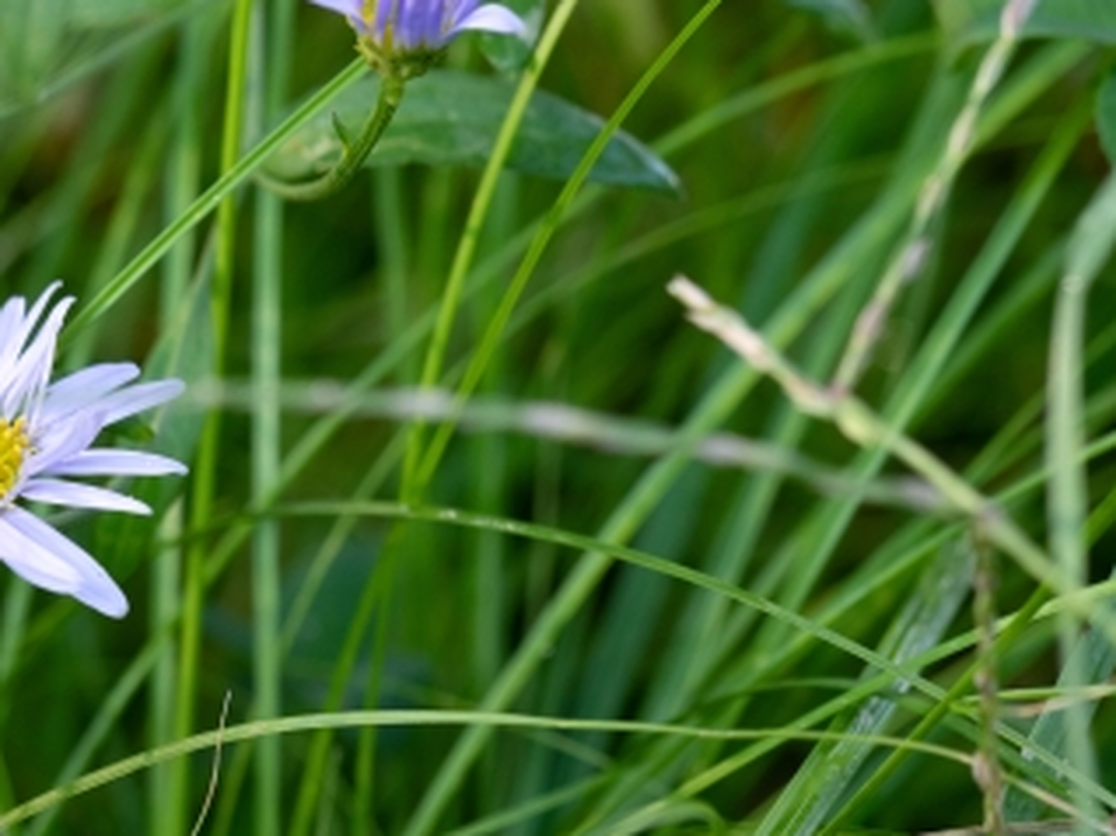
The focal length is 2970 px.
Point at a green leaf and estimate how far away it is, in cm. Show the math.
Position in the image: (474, 134)
Edges: (302, 131), (666, 162)
Span in the image = √((666 - 302)² + (162 - 131)²) = 365 px
Actual span ≈ 2.8 cm
Depth = focal length · actual span / span in the image = 2970 · 2.8 / 365 = 22.8 cm
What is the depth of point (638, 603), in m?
0.271
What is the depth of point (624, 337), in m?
0.300
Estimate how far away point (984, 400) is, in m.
0.299
